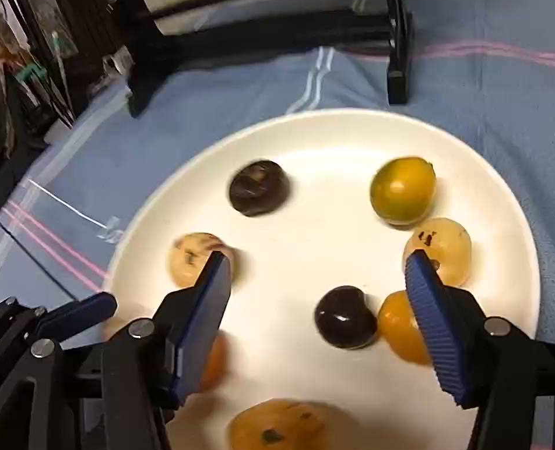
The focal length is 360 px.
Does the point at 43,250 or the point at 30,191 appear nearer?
the point at 43,250

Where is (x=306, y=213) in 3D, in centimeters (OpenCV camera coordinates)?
(2.0, -0.8, 23.8)

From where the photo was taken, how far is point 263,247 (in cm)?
23.4

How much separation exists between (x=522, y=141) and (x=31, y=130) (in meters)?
3.04

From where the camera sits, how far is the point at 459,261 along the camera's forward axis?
15.1cm

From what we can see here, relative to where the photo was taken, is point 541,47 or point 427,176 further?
point 541,47

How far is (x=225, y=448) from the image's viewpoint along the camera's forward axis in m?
0.16

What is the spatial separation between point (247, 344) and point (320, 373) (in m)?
0.05

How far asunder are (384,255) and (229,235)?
107 millimetres

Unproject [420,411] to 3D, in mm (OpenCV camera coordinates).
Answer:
(62, 90, 142)

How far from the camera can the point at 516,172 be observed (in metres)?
0.19

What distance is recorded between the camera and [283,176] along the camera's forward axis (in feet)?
0.80

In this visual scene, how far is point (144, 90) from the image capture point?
433 millimetres

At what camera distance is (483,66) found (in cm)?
25.4

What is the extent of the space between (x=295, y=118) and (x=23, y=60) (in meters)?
2.04

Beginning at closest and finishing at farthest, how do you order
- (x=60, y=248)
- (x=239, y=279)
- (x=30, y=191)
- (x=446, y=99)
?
(x=239, y=279)
(x=446, y=99)
(x=60, y=248)
(x=30, y=191)

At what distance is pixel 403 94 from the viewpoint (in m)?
0.27

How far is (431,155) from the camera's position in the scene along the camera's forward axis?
204 mm

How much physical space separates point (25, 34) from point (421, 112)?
200.9 centimetres

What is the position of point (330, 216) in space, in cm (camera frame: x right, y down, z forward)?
(3.4, -0.5, 22.9)

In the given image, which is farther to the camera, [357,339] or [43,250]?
[43,250]

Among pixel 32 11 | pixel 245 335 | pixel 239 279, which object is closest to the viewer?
pixel 245 335
